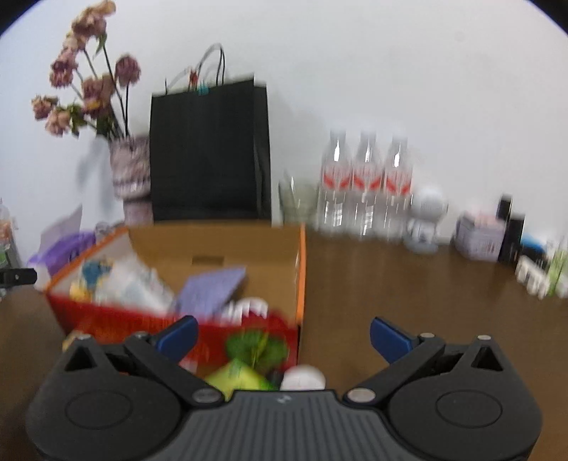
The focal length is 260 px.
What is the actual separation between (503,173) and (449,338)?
0.478m

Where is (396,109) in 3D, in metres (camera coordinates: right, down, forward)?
(0.237, -0.312, 0.463)

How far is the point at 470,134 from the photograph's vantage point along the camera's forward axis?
1.446ft

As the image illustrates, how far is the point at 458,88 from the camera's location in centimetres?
40.0

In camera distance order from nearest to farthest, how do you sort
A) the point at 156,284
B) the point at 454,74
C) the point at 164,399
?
1. the point at 164,399
2. the point at 156,284
3. the point at 454,74

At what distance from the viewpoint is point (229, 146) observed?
1.506 feet

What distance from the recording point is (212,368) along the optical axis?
245mm

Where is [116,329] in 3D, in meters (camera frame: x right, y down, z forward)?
(-0.182, 0.079, 0.234)

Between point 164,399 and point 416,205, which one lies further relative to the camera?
point 416,205

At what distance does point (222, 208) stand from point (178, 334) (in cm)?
43.9

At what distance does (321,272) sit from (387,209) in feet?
0.716

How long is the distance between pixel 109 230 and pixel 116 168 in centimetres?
16.0

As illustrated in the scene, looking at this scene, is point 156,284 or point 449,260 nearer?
point 156,284

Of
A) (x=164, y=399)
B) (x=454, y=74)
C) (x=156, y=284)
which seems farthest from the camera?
(x=454, y=74)

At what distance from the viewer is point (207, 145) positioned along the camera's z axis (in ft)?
1.544

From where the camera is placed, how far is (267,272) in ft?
1.389

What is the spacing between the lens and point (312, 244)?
1.724 feet

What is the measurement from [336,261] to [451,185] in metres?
0.341

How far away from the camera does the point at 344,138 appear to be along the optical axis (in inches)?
19.18

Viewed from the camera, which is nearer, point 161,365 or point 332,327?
point 161,365

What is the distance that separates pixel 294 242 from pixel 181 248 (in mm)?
202

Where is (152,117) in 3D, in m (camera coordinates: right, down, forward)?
(-0.288, -0.299, 0.460)

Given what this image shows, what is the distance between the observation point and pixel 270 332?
21.2cm
